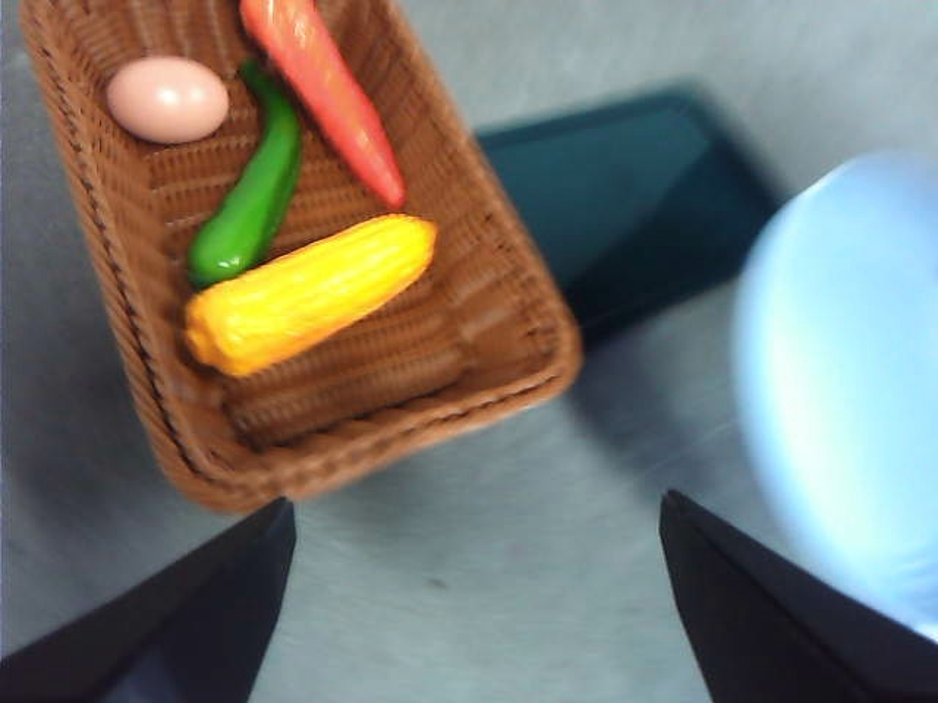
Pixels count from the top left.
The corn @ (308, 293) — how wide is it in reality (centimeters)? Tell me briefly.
That'd be about 4 cm.
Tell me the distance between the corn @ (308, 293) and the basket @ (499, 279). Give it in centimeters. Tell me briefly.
They're about 10 cm apart.
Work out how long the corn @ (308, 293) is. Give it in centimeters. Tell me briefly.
Around 13 cm long.
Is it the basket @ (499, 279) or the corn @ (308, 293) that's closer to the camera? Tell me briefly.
The corn is closer.
